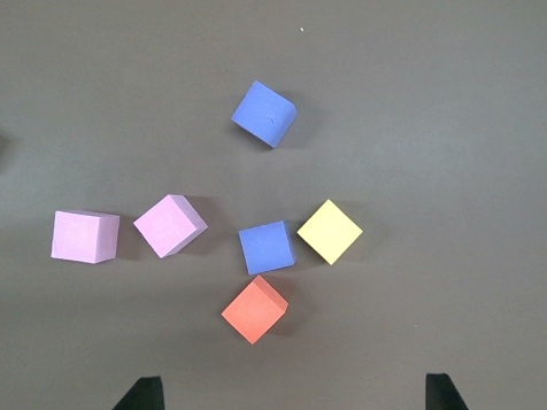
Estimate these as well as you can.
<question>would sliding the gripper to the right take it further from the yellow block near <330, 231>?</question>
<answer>No.</answer>
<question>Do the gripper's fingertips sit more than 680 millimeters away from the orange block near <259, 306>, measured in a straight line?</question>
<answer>No.</answer>
